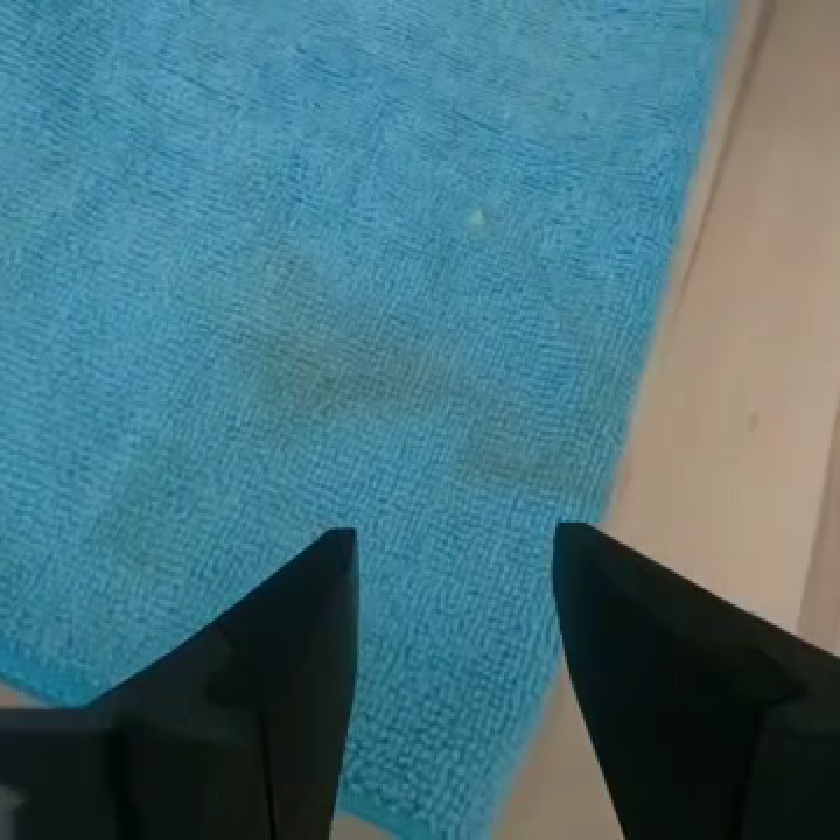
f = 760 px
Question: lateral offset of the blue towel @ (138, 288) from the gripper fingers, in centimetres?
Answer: Left by 6.4 centimeters

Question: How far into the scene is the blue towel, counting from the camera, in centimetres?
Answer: 16.5 centimeters

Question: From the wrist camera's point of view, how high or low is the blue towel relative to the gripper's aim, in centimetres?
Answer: Up by 2.8 centimeters

